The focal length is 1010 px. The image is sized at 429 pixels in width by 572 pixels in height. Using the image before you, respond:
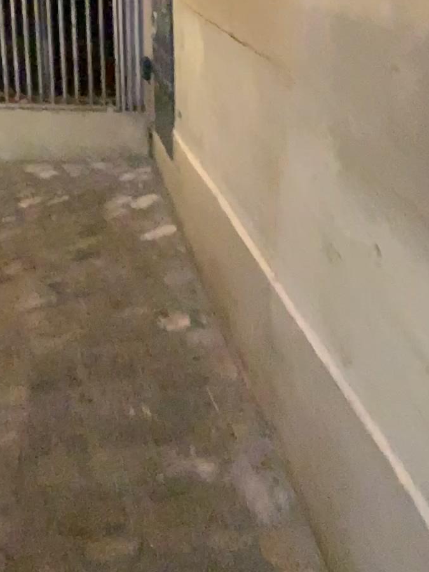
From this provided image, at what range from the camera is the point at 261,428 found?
7.20 ft

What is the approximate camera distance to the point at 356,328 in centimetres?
156

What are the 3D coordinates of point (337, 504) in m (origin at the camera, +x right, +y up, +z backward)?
(0.20, -0.35, -1.72)

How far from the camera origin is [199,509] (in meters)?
1.97

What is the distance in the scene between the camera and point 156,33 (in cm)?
345

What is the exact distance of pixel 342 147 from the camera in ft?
5.08

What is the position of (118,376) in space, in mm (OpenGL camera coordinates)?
(-227, -211, -2419)

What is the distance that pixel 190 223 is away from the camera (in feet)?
9.36

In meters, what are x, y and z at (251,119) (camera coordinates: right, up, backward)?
(0.08, 0.35, -2.13)

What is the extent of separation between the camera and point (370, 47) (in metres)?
1.37

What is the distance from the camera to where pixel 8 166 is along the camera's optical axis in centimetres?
403

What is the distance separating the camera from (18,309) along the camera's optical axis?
2.79 metres
